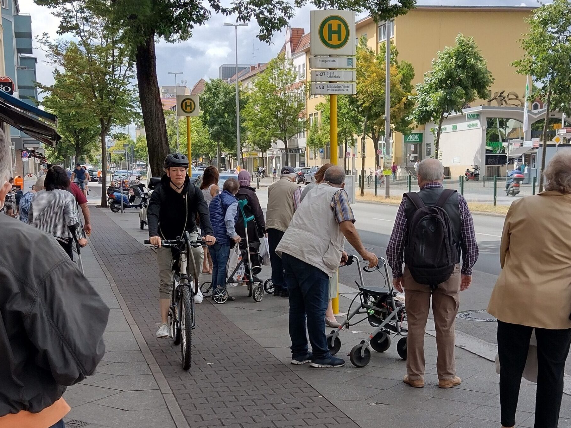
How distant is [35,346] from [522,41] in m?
24.7

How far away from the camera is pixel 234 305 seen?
27.9 ft

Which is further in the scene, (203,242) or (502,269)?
(203,242)

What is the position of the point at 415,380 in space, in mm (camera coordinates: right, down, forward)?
(1033, 1320, 5070)

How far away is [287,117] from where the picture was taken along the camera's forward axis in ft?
177

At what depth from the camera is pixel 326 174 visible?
564 cm

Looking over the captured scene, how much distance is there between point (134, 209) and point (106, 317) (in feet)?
91.4

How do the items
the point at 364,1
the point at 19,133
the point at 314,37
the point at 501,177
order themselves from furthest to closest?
the point at 19,133 → the point at 501,177 → the point at 364,1 → the point at 314,37

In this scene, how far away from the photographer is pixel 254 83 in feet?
179

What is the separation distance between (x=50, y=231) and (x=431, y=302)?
14.9 ft

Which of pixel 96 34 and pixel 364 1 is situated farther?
pixel 96 34

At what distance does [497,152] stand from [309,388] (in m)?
50.4

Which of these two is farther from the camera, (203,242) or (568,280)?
(203,242)

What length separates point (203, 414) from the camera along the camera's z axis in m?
4.47

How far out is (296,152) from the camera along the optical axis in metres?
78.6

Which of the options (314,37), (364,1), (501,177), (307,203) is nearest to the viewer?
(307,203)

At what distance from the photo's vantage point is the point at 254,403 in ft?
15.5

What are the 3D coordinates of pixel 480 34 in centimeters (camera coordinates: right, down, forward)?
(1784, -1652, 5891)

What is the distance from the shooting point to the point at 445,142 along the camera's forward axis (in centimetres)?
5537

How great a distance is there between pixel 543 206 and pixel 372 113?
30.6 m

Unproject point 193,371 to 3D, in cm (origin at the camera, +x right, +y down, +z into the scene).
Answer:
(-81, 138, 549)

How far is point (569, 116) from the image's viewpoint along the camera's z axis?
25377mm

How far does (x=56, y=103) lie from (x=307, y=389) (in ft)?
99.3
